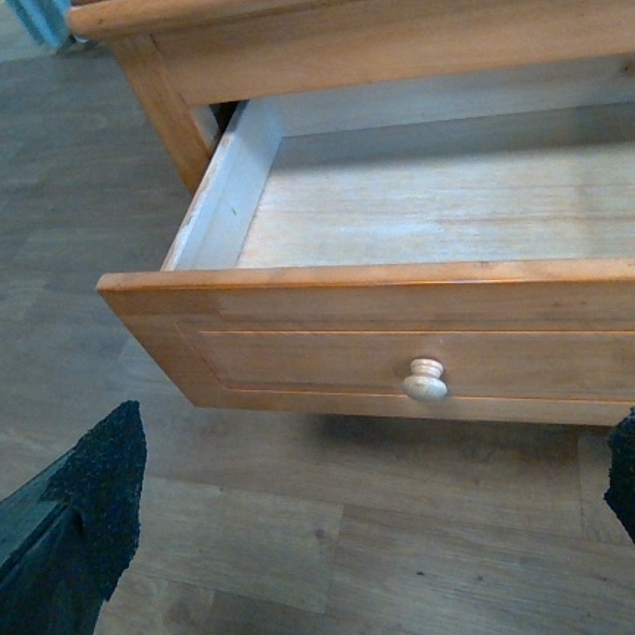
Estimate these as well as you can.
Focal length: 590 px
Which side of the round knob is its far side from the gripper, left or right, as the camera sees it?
right
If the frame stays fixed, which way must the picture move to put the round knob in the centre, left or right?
left
